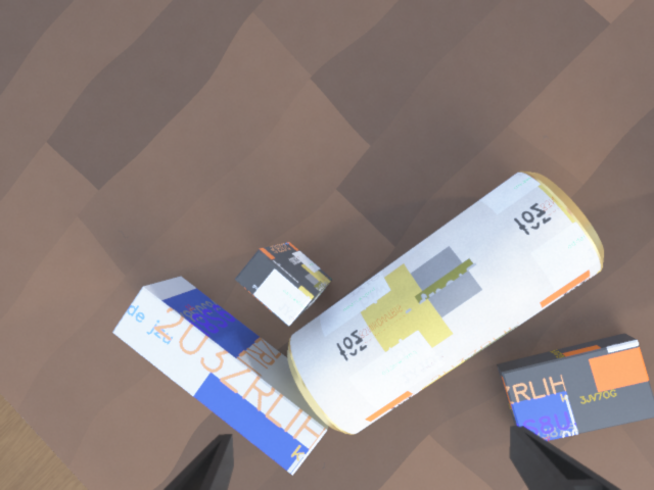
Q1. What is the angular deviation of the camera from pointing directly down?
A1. 9 deg

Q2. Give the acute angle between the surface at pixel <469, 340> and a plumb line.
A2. 53 deg

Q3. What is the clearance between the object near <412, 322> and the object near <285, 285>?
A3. 0.5 cm

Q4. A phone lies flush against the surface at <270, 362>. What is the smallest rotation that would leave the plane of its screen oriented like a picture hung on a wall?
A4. 0 deg

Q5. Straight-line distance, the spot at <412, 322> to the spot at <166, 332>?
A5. 11.2 cm

